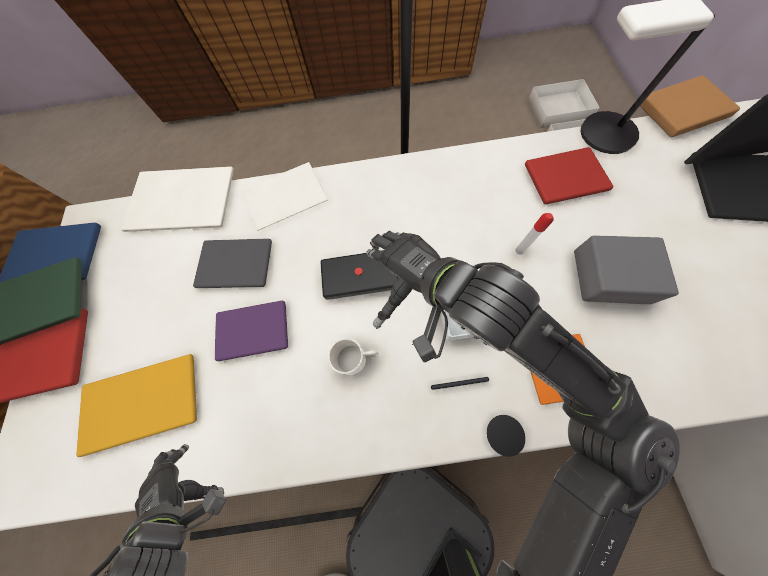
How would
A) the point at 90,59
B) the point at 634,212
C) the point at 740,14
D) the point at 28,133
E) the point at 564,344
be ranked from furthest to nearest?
the point at 28,133
the point at 90,59
the point at 740,14
the point at 634,212
the point at 564,344

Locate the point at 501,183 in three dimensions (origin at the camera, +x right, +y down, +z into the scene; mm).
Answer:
(383, -340, 933)

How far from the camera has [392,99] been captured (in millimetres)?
2119

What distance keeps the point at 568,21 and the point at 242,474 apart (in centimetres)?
348.5

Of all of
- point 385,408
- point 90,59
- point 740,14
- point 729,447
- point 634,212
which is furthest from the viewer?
point 90,59

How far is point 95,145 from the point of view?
2131 mm

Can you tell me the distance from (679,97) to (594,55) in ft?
5.659

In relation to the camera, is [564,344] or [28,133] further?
[28,133]

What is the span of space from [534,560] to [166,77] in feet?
9.153

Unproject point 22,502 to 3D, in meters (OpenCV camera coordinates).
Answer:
(-0.881, 0.523, 0.699)

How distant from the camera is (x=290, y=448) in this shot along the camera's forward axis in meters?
0.706

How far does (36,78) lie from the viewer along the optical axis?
2113 millimetres

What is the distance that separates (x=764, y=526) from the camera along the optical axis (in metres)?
0.939

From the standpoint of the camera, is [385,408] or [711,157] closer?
[385,408]

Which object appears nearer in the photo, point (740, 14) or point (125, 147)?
point (740, 14)

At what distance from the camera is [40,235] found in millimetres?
936

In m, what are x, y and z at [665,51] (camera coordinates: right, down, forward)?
(1.739, -1.461, 1.770)

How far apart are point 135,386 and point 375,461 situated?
661mm

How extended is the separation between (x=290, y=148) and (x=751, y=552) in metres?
2.887

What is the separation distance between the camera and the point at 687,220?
85.2 cm

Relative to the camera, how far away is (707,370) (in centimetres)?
71.2

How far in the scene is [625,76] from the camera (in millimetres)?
2055

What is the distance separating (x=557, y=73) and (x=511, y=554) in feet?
9.652
